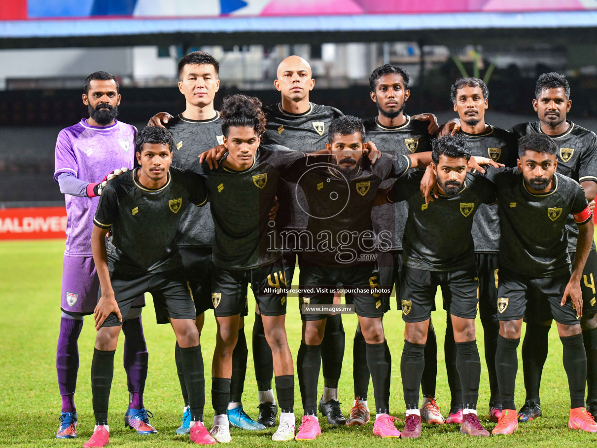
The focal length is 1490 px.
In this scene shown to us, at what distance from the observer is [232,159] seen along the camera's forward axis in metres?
8.35

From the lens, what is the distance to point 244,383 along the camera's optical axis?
435 inches

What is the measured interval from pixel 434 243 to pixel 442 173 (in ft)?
1.50

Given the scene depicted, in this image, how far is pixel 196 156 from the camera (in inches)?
357

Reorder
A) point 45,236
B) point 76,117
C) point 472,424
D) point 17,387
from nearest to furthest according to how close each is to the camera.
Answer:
point 472,424 → point 17,387 → point 45,236 → point 76,117

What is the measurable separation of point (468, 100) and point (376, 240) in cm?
100

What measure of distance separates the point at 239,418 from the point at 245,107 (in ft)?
6.61

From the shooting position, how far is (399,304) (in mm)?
8769

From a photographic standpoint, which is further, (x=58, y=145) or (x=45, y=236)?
(x=45, y=236)

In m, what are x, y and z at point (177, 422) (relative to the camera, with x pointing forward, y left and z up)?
(9.28, 0.76, -1.24)

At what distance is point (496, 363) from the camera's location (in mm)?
8530

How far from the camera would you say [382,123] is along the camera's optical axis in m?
9.26

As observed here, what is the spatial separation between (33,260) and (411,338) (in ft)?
69.0

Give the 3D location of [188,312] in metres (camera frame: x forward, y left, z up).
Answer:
(8.46, 0.63, -0.50)

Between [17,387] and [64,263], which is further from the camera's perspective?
[17,387]

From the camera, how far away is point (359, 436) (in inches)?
329

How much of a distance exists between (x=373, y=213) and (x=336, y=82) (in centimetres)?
5220

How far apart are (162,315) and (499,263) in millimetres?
1991

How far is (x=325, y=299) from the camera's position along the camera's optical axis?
8520mm

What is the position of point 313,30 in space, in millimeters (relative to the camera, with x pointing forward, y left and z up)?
(42969, -442, 5577)

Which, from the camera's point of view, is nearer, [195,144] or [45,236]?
[195,144]

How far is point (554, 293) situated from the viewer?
334 inches

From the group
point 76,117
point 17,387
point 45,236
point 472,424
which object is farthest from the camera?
point 76,117
